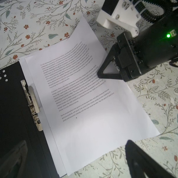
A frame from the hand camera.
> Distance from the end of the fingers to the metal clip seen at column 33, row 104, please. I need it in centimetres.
~19.2 cm
